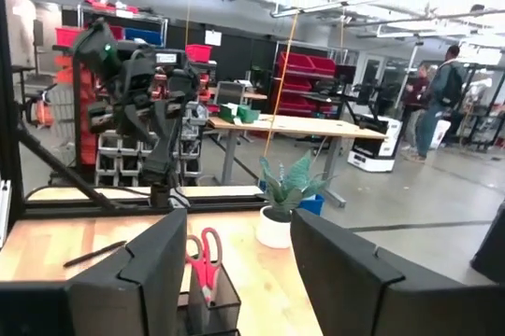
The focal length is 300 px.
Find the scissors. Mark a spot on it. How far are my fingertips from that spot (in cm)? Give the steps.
Where the fingertips would meet: at (238, 221), depth ≈ 10.9 cm
Scissors: at (206, 267), depth ≈ 51.0 cm
Forward = object depth − fingertip depth = 51.0 − 10.9 = 40.1 cm
Right of the fingertips ≈ -1.5 cm
Down from the fingertips ≈ 14.7 cm
Distance = √(forward² + right² + down²) = √(40.1² + (-1.5)² + 14.7²) = 42.7 cm
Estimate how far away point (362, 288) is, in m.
0.063
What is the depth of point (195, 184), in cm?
262.2
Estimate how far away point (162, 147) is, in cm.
80.4
